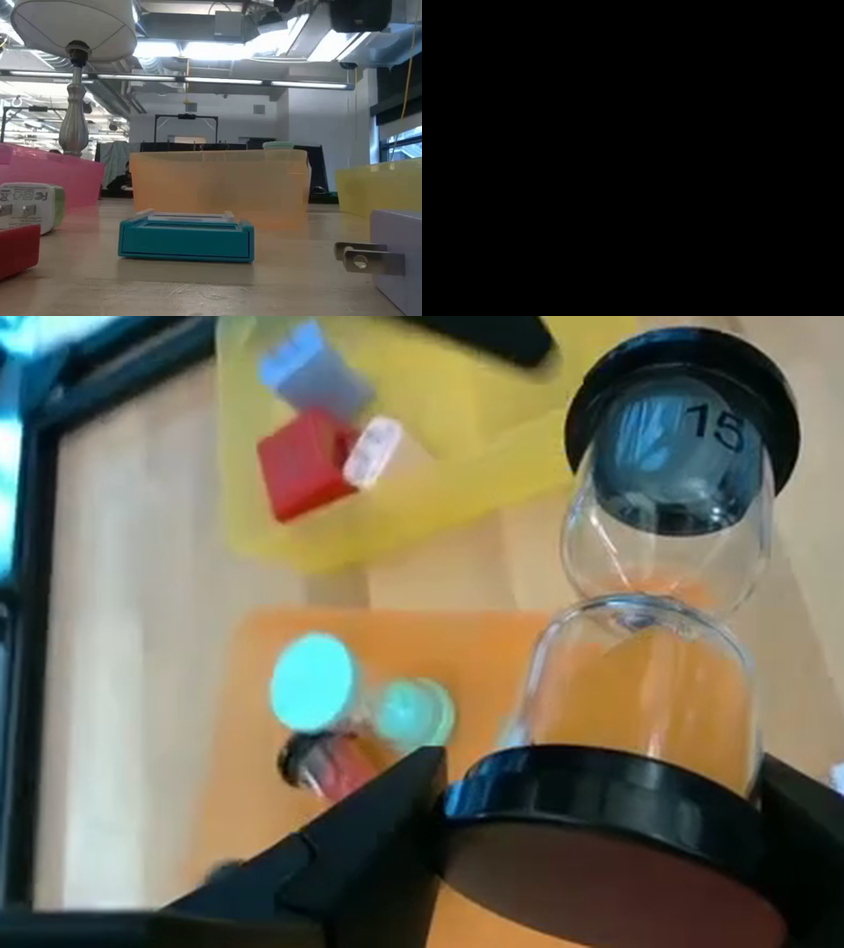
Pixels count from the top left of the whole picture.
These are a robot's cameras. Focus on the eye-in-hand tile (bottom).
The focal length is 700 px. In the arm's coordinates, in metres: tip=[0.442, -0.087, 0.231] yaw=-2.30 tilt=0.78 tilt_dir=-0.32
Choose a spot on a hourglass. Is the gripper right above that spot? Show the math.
Hourglass: pixel (656, 631)
Spot straight below the gripper: (584, 779)
Error right in the image ≈ 0.016 m
Error up in the image ≈ 0.015 m
Image right, in the arm's axes = (cos(yaw), sin(yaw)) = (cos(-2.30), sin(-2.30)) = (-0.666, -0.746)
Image up, in the arm's axes = (-sin(yaw), cos(yaw)) = (0.746, -0.666)
Move = error right × image right + error up × image up = 0.016 × (-0.666, -0.746) + 0.015 × (0.746, -0.666) = (0.001, -0.022) m
Goal = tip + move = (0.442, -0.087) + (0.001, -0.022) = (0.443, -0.109) m
Length of the move = √(0.001² + (-0.022)²) = 0.022 m
Lined up (within 0.02 m)? 0.022 ≥ 0.02, so no
